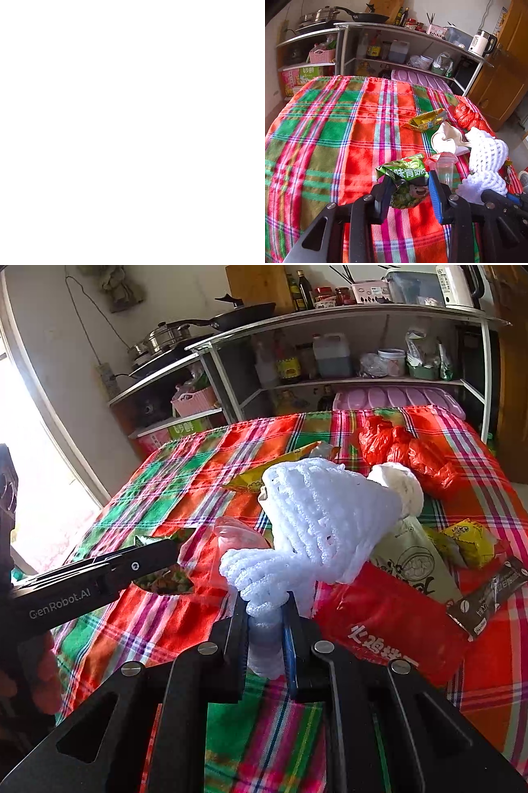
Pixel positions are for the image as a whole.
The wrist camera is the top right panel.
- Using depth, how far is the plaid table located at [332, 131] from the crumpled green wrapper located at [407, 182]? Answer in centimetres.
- The distance is about 15.5 centimetres.
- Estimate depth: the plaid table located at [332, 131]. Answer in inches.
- Approximately 7.0 inches.
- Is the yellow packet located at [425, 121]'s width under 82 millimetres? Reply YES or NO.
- YES
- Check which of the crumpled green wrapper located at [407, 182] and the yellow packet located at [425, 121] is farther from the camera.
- My answer is the yellow packet.
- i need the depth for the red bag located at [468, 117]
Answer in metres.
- Roughly 0.264 metres from the viewpoint.
